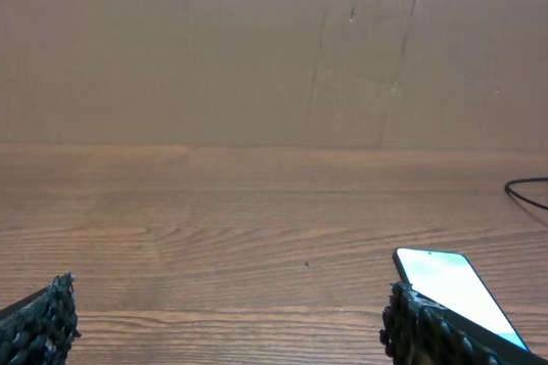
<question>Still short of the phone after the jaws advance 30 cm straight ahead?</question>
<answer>No</answer>
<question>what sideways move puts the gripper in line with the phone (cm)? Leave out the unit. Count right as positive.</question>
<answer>20.7</answer>
